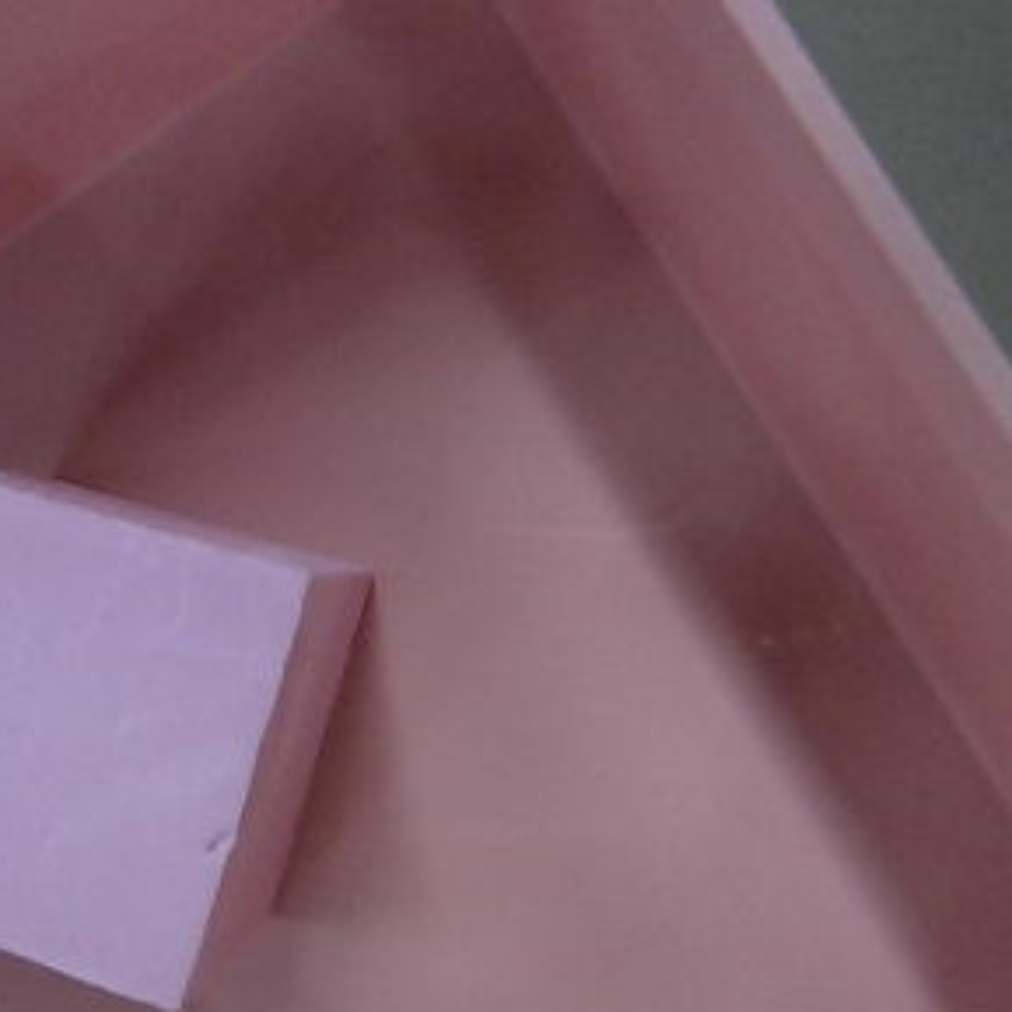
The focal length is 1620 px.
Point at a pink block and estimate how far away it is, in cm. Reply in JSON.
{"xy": [89, 681], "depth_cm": 22.0}
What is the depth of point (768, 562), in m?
0.263
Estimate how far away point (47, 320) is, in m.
0.282
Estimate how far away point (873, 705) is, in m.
0.262
